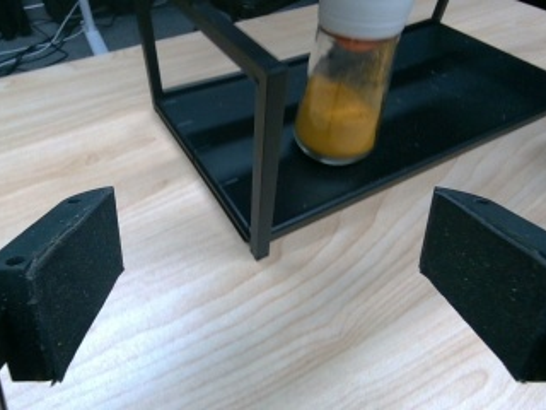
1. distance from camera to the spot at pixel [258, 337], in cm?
21.8 cm
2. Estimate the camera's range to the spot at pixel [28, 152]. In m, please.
0.309 m
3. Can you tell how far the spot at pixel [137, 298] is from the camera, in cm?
22.7 cm
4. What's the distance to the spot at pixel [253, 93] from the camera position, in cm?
36.7 cm
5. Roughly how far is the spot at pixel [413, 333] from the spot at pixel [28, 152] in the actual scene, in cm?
33.4 cm
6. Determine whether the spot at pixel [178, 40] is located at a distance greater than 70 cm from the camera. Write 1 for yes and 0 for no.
0
